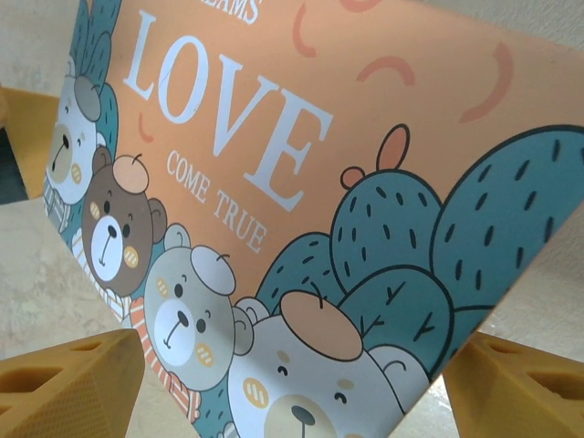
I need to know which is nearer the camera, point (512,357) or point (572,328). point (512,357)
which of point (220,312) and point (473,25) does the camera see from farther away point (220,312)
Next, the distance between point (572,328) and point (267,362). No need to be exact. 4 inches
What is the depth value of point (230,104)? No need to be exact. 4 inches
